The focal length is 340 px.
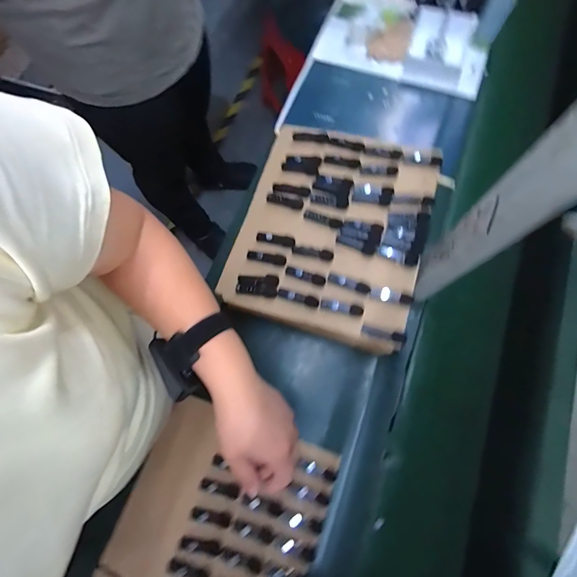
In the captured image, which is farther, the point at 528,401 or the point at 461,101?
the point at 461,101

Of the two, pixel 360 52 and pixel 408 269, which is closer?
pixel 408 269

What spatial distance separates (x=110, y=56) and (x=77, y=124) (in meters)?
0.509

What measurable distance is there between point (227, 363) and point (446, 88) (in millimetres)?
779

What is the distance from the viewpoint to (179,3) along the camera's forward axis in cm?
59.8

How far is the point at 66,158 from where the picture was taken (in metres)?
0.204

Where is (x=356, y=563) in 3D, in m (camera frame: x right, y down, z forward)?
(0.107, 0.420, 0.550)

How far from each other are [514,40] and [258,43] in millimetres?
1260

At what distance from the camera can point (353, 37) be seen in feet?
2.609

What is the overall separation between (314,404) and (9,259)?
520mm

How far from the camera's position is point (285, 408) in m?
0.378

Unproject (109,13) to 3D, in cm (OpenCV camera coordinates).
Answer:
(-28.6, -44.1, 53.9)

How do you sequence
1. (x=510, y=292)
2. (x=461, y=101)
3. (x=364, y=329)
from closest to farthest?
(x=364, y=329)
(x=510, y=292)
(x=461, y=101)

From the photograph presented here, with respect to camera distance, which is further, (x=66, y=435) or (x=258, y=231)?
(x=258, y=231)

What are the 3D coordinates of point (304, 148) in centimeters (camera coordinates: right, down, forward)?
(2.9, -25.0, 59.0)

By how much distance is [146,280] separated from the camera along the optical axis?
1.121 feet

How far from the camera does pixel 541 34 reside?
0.831 meters

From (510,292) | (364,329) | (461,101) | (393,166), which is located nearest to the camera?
(364,329)

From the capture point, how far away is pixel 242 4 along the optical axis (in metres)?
1.657

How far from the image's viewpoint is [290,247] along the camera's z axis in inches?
21.82

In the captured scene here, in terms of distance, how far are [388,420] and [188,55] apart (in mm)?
835

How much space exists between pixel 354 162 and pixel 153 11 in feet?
1.398

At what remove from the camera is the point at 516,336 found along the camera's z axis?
24.11 inches
